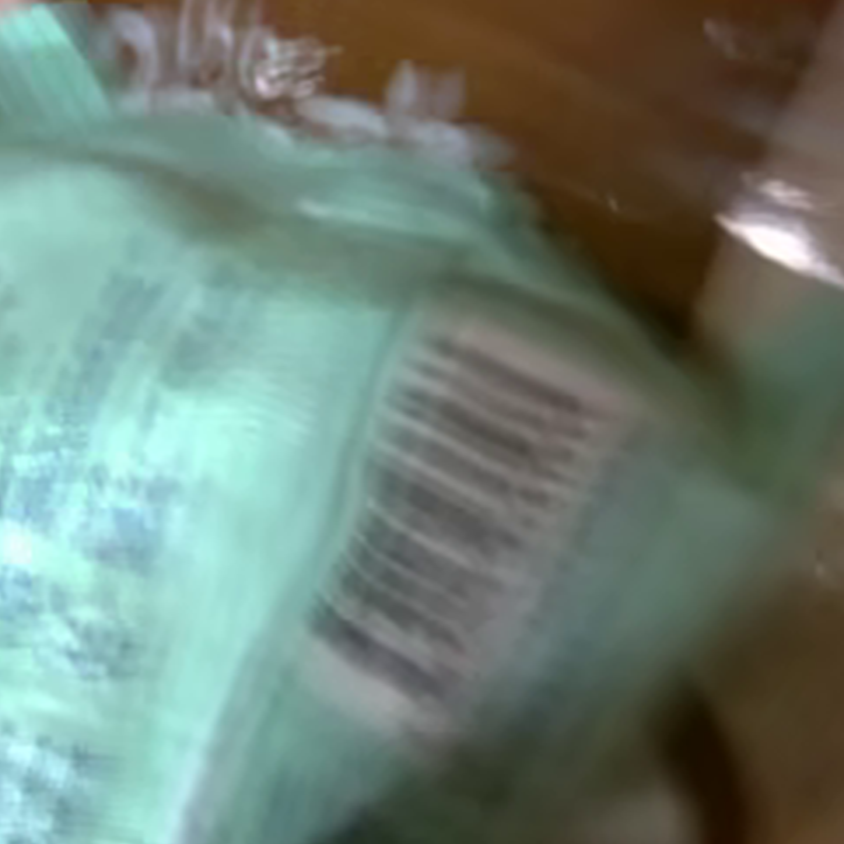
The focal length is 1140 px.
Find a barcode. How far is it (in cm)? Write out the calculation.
Pixel: (502, 425)
Opposite edges: (361, 699), (538, 345)
Size in the image = √((538 − 361)² + (699 − 345)²) = 396 px
Real size ≈ 2.9 cm
Depth = focal length × real size ÷ size in the image = 1140 × 2.9 ÷ 396 = 8.3 cm
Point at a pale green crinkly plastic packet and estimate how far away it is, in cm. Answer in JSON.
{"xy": [302, 523], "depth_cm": 8.8}
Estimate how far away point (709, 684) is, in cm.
9.3
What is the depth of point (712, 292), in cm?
9.1
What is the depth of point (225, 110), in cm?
10.4
